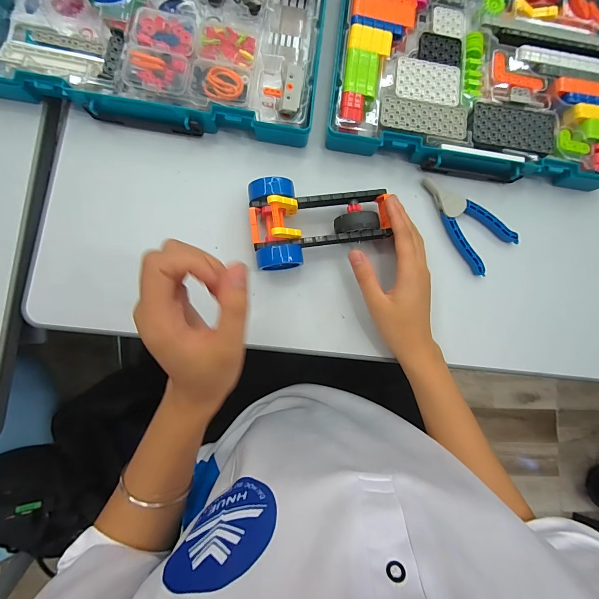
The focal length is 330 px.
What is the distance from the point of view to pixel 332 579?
0.19 m

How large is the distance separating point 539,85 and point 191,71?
407mm

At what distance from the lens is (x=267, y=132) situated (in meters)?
0.36

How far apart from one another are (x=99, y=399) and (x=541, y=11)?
0.90 meters

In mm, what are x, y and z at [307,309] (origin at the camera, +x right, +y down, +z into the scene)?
(10, 9, 384)

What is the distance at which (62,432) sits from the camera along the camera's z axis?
609mm

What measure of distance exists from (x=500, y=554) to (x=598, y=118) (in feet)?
1.53

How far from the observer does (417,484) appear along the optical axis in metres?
0.26

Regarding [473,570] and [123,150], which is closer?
[473,570]

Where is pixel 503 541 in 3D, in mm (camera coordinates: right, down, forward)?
(132, 154, 220)

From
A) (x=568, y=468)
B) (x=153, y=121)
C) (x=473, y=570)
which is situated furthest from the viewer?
(x=568, y=468)

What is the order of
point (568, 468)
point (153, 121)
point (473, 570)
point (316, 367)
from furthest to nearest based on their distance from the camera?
point (568, 468) → point (316, 367) → point (153, 121) → point (473, 570)

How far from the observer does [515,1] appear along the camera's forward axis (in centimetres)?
36.8

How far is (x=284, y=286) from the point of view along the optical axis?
14.99 inches

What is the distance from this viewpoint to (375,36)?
353 mm

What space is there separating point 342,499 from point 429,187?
1.096 feet

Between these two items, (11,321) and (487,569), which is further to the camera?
(11,321)

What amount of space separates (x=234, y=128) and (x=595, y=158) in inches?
17.37

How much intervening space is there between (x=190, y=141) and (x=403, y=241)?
0.880ft

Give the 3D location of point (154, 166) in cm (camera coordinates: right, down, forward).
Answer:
(-16.5, -15.4, 37.8)

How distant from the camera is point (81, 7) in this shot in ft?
1.21

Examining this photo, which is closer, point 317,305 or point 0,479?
point 317,305

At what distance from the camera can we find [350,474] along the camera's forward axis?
0.26 meters
